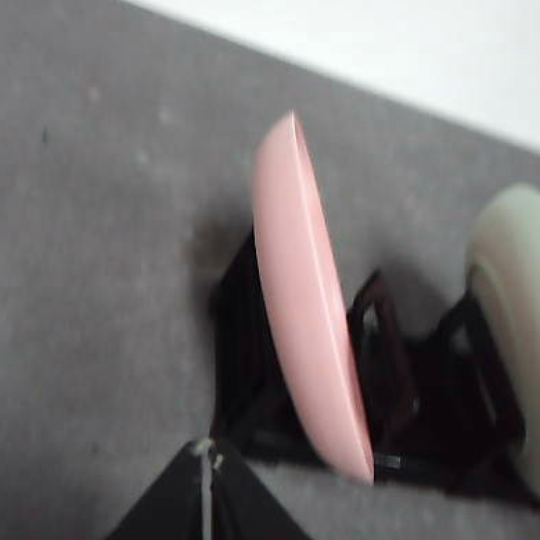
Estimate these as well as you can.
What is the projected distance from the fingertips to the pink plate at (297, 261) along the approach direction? Counting only the direction the gripper points, the pink plate at (297, 261) is ahead of the jaw tips by 0.145 meters.
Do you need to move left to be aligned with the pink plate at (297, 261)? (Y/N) N
